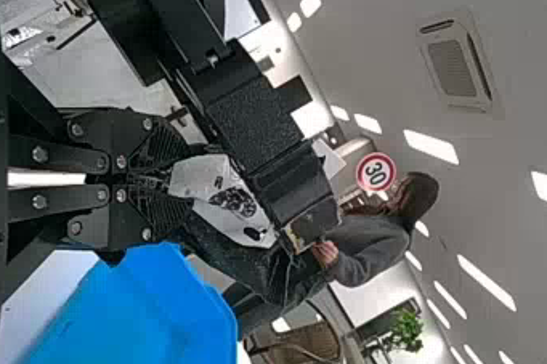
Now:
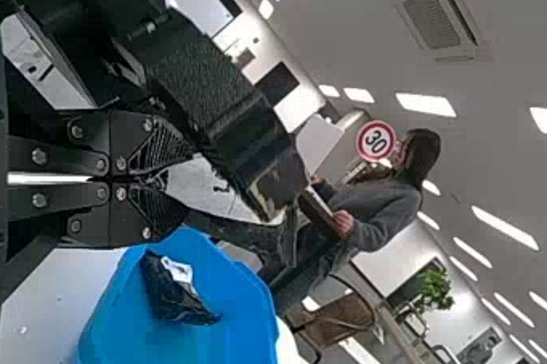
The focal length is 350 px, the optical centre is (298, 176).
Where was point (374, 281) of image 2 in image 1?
[347, 308]
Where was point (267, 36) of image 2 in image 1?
[290, 48]
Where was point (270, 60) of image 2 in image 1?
[288, 71]
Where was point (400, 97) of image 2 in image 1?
[407, 134]
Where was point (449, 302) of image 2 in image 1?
[418, 345]
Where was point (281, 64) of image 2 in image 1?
[298, 78]
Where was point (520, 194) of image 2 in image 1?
[507, 253]
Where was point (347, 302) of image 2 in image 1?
[316, 330]
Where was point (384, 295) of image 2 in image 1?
[354, 325]
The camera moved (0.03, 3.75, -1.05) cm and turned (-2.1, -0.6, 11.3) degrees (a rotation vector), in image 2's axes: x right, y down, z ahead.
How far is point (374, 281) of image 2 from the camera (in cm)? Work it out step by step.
Match in image 1: (347, 308)
Lens distortion: small
With the camera's turn undone = (347, 308) rotated by (2.1, 0.6, -11.3) degrees = (374, 282)
Disparity in y = 282 - 281 = 1 px, too small to triangulate
Estimated depth ≈ 766.1 cm
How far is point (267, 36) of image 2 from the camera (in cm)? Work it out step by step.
Match in image 1: (290, 48)
Lens distortion: small
With the camera's turn undone = (290, 48) rotated by (2.1, 0.6, -11.3) degrees = (267, 37)
Disparity in y = 37 - 36 = 1 px, too small to triangulate
Estimated depth ≈ 728.8 cm
